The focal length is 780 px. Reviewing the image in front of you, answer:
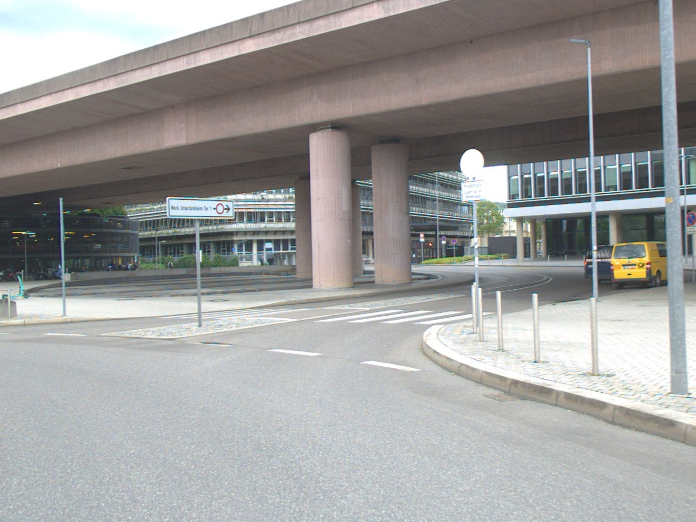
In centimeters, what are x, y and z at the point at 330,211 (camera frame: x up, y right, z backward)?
(227, -84, -3779)

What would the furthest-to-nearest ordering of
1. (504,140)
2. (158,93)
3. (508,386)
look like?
1. (504,140)
2. (158,93)
3. (508,386)

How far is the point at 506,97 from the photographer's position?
106ft

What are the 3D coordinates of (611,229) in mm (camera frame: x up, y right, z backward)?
(2996, 26241, -76362)

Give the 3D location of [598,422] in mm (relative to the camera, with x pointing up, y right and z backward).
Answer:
(-1503, 2438, -7478)

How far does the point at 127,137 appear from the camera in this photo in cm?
4861

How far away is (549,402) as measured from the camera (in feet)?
28.2

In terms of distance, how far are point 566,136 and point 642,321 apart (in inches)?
1173

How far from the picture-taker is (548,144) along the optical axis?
152ft

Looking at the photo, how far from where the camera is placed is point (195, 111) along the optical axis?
145ft

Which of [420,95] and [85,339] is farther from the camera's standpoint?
[420,95]

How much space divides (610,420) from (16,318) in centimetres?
2359

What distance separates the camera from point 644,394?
7954mm

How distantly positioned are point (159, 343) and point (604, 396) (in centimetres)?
1218

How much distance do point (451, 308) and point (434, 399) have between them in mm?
15988

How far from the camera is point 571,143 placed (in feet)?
151

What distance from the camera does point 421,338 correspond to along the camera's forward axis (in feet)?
53.1

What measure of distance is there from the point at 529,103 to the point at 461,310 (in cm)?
1283

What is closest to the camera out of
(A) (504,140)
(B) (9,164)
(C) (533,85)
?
(C) (533,85)

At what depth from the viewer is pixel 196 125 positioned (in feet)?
145

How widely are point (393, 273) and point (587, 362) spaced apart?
30980 millimetres

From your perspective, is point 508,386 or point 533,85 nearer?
point 508,386

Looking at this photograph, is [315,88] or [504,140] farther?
[504,140]
